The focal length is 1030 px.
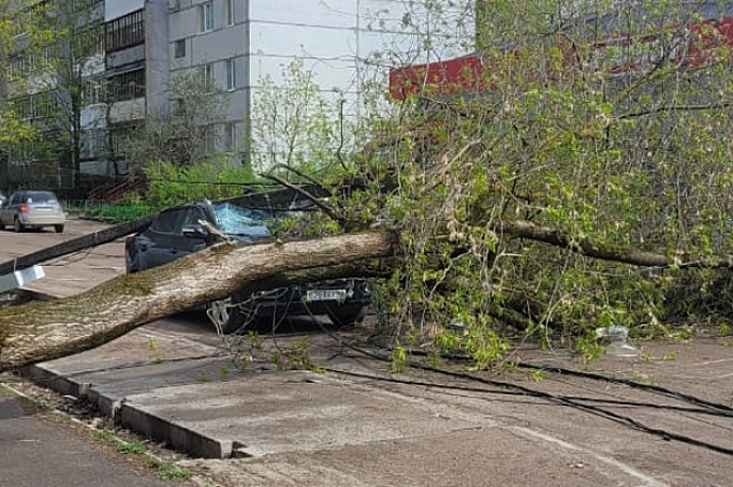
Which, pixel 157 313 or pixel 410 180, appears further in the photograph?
pixel 410 180

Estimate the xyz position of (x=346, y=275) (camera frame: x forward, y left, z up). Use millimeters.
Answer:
(9484, 180, -297)

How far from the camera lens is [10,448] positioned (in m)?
7.71

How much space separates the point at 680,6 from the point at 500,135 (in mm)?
4091

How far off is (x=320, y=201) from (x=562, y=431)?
3.89 metres

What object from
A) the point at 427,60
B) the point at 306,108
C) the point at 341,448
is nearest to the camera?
the point at 341,448

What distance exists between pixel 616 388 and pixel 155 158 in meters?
36.5

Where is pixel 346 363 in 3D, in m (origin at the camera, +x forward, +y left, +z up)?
(10.76, 0.20, -1.24)

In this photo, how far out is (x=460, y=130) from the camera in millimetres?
10133

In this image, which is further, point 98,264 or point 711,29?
point 98,264

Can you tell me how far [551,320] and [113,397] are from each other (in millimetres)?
4446

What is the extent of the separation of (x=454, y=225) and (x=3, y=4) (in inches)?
1560

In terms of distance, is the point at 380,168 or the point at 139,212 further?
the point at 139,212

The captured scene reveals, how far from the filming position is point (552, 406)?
845 cm

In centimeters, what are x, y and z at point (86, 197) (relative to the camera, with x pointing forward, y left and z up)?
(5541, 1500, 248)

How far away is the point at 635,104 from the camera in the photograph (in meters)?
11.8

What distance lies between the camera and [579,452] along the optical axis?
7039 mm

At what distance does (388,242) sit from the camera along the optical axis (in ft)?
30.4

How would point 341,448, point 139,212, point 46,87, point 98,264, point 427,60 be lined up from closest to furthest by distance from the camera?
point 341,448 < point 427,60 < point 98,264 < point 139,212 < point 46,87

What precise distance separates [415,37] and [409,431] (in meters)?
5.63

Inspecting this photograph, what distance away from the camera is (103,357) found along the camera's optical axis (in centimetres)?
1145

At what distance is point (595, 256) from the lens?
10547 mm

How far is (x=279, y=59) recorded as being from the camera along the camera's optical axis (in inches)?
1759
